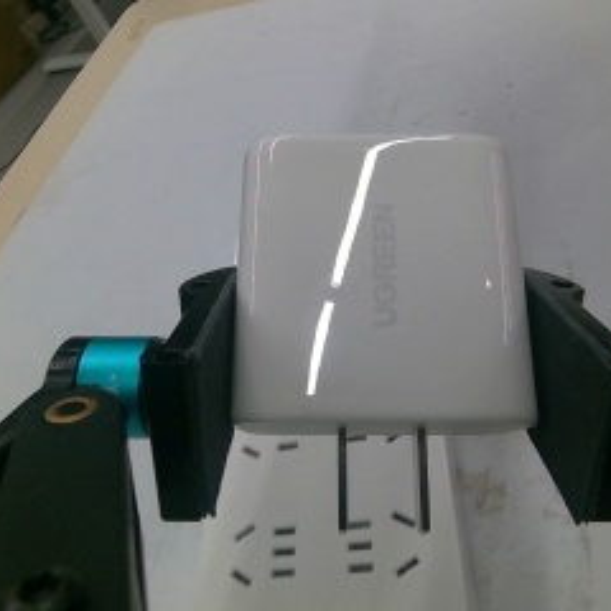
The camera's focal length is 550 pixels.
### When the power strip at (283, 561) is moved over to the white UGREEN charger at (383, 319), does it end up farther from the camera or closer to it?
closer

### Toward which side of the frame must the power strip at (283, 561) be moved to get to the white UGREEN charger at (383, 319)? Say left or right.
right

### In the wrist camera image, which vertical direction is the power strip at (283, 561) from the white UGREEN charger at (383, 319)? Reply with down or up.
down

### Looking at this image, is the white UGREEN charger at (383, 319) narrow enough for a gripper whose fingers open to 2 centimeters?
no

